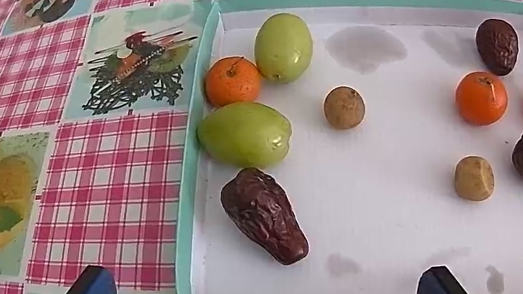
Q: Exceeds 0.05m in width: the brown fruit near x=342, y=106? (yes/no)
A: no
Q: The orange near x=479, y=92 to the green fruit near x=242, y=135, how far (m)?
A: 0.149m
